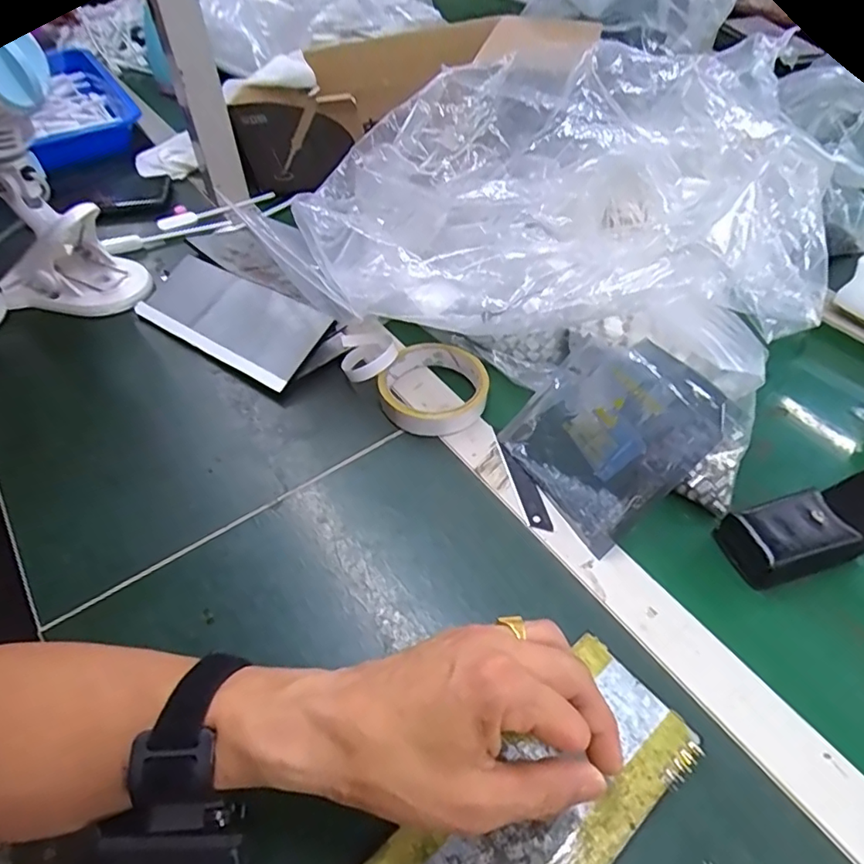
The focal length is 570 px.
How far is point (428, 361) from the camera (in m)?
0.475
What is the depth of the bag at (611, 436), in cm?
40.6
